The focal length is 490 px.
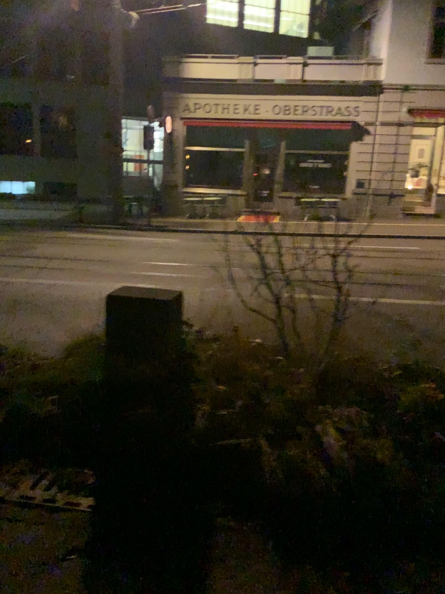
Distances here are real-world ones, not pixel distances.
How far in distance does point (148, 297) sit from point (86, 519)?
1267mm

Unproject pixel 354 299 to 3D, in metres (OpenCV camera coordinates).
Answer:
(0.80, 0.05, 2.97)

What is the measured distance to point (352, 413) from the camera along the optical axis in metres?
2.57

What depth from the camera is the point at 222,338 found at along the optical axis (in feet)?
10.4

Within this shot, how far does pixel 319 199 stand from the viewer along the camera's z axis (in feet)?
9.84

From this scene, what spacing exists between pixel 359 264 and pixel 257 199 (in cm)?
78

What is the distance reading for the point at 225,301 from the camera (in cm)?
297

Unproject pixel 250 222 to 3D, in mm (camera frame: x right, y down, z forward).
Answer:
(154, -364, 2639)

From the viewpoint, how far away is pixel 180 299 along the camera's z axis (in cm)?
301

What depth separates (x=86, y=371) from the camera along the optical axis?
2996 mm

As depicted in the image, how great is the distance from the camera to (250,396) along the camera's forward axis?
9.11ft

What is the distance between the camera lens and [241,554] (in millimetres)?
1982

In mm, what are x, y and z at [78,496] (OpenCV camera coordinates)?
(-660, 952, 2270)

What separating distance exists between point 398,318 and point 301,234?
2.84 ft

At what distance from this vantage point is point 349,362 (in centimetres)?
298
